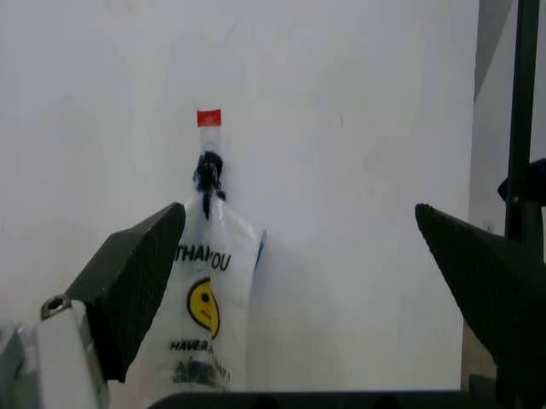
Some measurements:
depth of the spot at (257, 17)
Give it in meters.
approximately 0.548 metres
How far from the camera would you say the spot at (219, 252) is in meters?
approximately 0.513 metres
Q: distance between the spot at (287, 302) and the spot at (219, 252) in meters?
approximately 0.163 metres
How far is the spot at (94, 101) away from the spot at (257, 17) in meters?
approximately 0.366 metres
Give the depth of the spot at (78, 66) relative to the camera. Give it in meters.
approximately 0.577 metres
